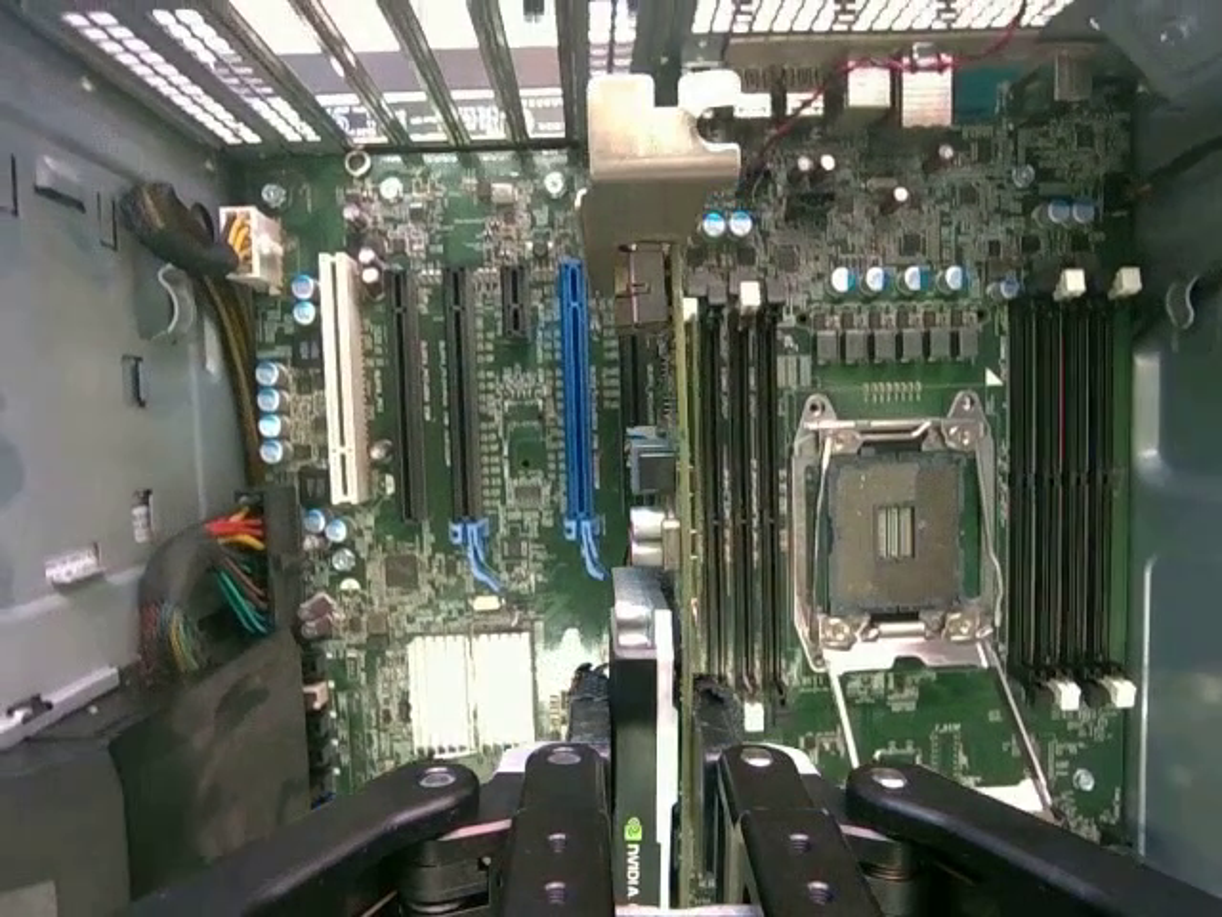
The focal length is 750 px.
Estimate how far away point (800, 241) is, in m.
0.272
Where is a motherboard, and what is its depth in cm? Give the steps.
Location: (881, 371)
Endpoints: (267, 442), (1124, 457)
Span in the image = sqrt((1124 - 267)^2 + (457 - 442)^2) = 857 px
Physical span ≈ 31.4 cm
Distance from the camera = focal length * physical span / span in the image = 750 * 31.4 / 857 = 27.5 cm
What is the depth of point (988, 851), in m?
0.084
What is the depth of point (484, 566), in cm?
27.3
